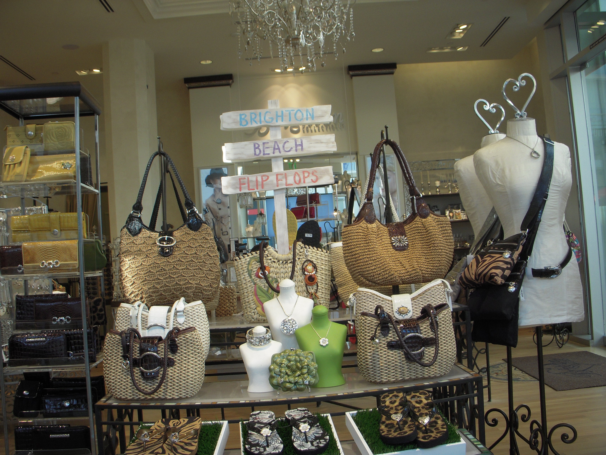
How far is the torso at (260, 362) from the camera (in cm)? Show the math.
Opposite edges: (260, 325), (260, 392)
True size ≈ 21.5 cm
Size in pixels = 392 − 325 = 67 px
Focal length ≈ 660 px
Depth = focal length × true size / size in pixels = 660 × 21.5 / 67 = 211.8 cm
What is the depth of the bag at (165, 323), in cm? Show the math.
Opposite edges: (114, 313), (209, 346)
True size ≈ 34.4 cm
Size in pixels = √((209 − 114)² + (346 − 313)²) = 101 px
Depth = focal length × true size / size in pixels = 660 × 34.4 / 101 = 224.8 cm
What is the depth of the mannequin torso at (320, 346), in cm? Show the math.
Opposite edges: (315, 306), (341, 385)
True size ≈ 27.3 cm
Size in pixels = √((341 − 315)² + (385 − 306)²) = 83 px
Depth = focal length × true size / size in pixels = 660 × 27.3 / 83 = 217.1 cm
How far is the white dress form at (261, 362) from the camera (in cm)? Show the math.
Opposite edges: (260, 326), (260, 392)
True size ≈ 21.4 cm
Size in pixels = 392 − 326 = 66 px
Depth = focal length × true size / size in pixels = 660 × 21.4 / 66 = 214.0 cm
